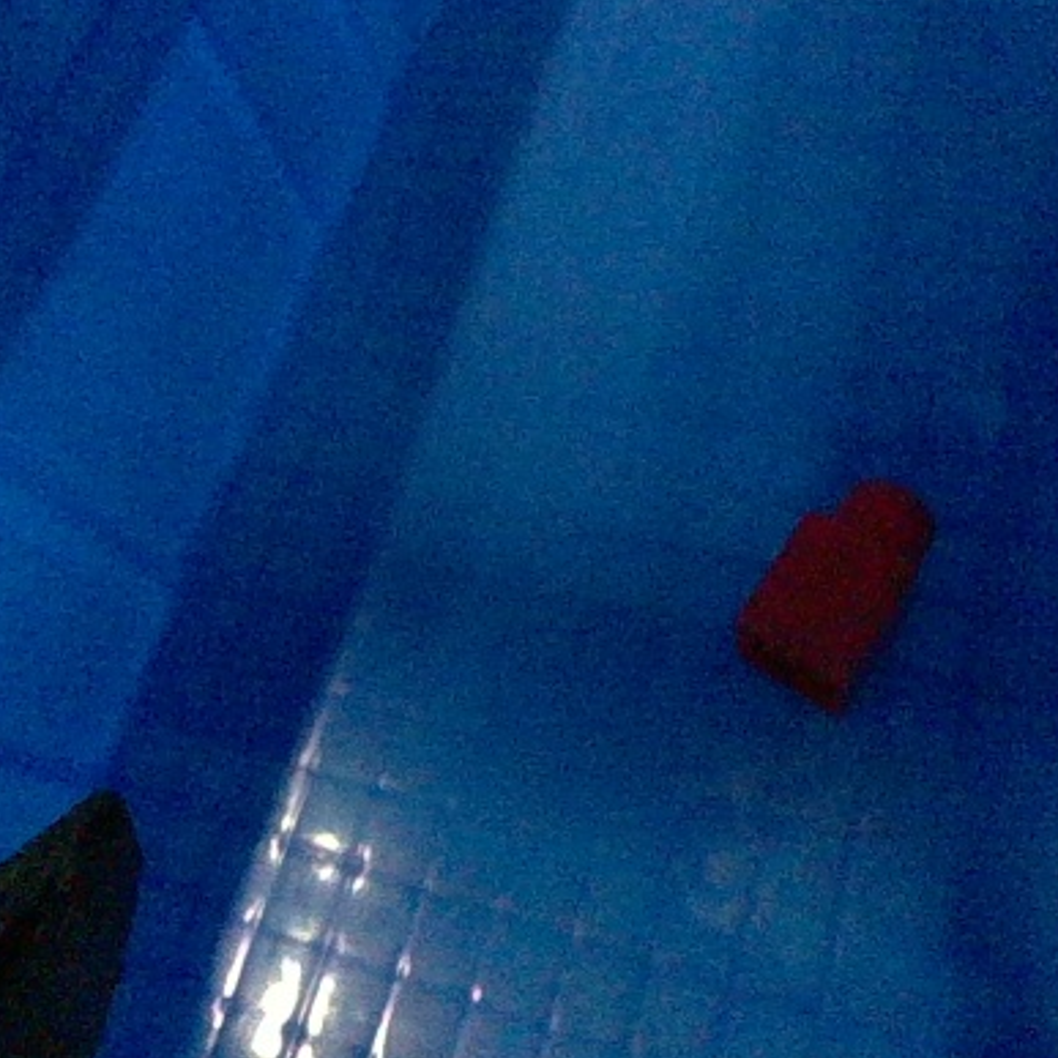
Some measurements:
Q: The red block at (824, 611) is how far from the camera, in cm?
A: 27.1 cm
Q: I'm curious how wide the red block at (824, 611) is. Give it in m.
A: 0.034 m
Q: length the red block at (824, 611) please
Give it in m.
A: 0.061 m
